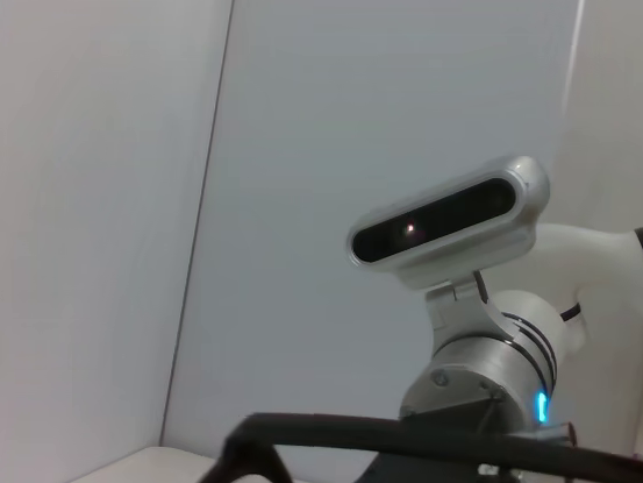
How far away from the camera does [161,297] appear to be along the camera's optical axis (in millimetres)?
783

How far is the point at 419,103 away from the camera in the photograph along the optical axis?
77.0cm

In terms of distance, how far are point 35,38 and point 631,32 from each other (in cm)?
157.0

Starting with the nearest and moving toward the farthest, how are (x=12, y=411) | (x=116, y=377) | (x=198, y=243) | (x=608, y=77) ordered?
(x=12, y=411) → (x=116, y=377) → (x=198, y=243) → (x=608, y=77)

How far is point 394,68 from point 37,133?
391 millimetres

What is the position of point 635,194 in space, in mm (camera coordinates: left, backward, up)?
(-759, -1750, 112)

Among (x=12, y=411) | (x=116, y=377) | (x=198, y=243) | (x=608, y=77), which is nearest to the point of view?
(x=12, y=411)

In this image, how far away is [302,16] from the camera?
0.809 meters

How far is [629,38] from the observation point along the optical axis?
68.21 inches

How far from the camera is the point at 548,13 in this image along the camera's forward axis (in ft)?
2.415

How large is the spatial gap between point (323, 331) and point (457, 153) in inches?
9.59

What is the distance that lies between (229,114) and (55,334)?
343 millimetres

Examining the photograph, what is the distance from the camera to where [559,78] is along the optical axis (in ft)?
2.406

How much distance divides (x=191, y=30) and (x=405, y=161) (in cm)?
26.8

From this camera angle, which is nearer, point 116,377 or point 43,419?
point 43,419

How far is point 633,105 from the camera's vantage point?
1736 mm

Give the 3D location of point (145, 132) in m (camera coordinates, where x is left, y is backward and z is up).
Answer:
(0.174, -0.703, 0.109)

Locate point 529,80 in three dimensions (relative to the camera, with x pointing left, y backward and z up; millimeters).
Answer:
(-214, -741, 165)

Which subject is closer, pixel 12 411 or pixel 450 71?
pixel 12 411

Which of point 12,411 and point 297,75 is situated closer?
point 12,411

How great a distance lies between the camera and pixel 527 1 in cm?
74.1

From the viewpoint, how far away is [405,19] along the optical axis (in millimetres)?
775

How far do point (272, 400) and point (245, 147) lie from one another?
0.967ft
